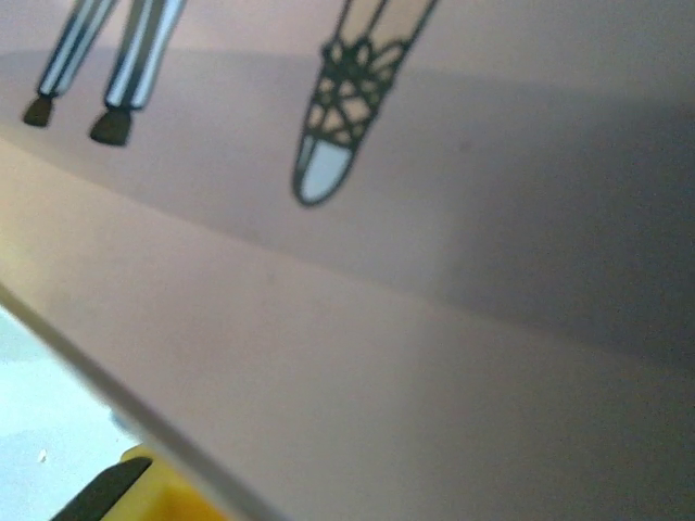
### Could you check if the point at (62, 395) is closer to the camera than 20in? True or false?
true

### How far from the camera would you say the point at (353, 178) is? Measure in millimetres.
29mm or so.

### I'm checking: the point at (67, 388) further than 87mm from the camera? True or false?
true

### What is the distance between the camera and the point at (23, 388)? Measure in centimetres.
The camera is 19.0cm from the point at (23, 388).

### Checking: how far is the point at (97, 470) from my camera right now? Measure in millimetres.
Approximately 156mm.

